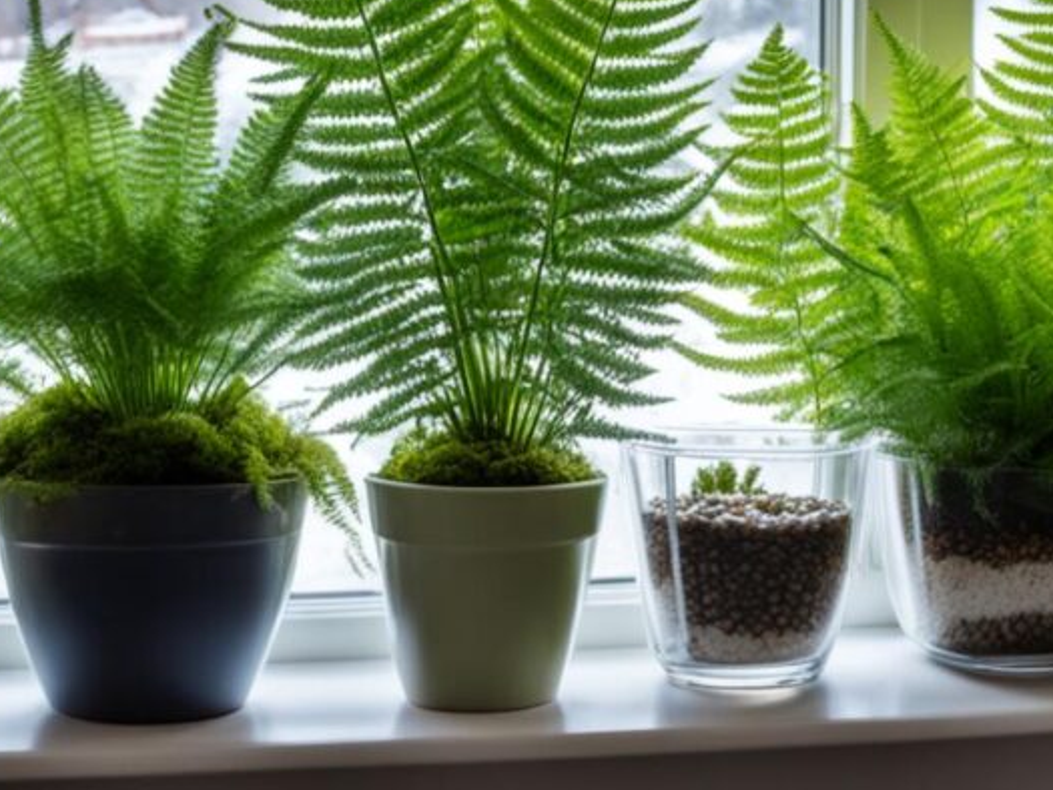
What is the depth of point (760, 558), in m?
1.375
